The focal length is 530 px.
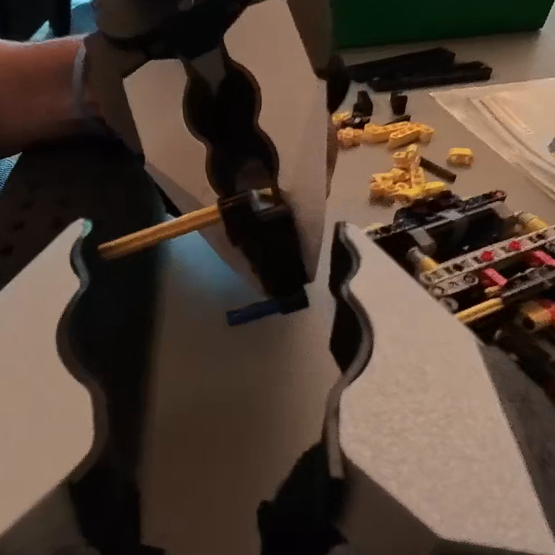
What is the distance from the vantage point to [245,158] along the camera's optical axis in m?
0.198

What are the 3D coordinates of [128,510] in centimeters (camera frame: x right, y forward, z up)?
(-5.2, 17.5, -8.0)

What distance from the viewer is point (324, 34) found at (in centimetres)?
17.2

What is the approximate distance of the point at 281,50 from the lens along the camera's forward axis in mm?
174

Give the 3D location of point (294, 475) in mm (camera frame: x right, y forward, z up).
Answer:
(5, 192, -71)

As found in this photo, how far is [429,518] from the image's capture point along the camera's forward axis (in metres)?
0.066

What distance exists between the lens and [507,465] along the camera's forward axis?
0.243 feet

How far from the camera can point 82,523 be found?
0.226 feet

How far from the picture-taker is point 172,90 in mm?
180

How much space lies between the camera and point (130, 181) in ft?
1.019

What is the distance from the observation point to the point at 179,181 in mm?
165
